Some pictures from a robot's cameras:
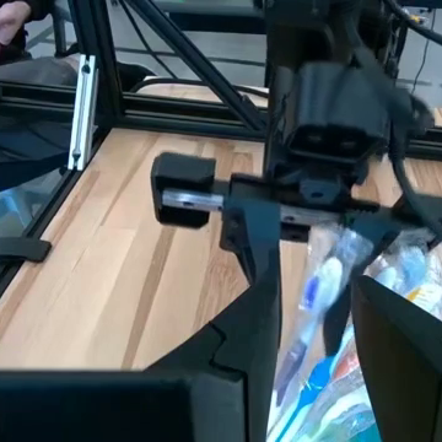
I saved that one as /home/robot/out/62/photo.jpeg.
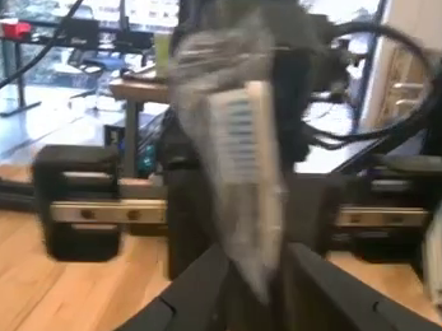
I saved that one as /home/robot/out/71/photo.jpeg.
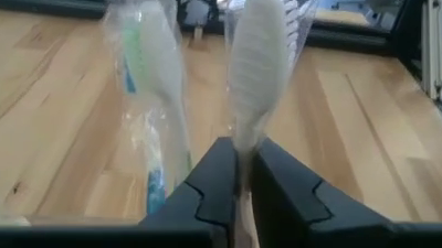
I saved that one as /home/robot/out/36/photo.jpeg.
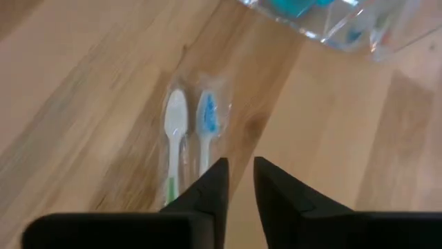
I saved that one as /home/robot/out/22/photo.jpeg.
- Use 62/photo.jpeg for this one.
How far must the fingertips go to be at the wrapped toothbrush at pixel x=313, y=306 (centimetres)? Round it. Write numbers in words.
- Ten centimetres
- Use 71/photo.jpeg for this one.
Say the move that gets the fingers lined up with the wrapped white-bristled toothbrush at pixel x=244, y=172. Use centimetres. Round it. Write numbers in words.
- Left: zero centimetres, then up: two centimetres
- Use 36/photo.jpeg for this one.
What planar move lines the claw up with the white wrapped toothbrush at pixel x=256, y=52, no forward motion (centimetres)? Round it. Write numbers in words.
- Right: zero centimetres, then up: three centimetres
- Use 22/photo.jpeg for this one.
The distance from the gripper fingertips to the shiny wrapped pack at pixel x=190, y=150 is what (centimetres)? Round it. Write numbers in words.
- Five centimetres
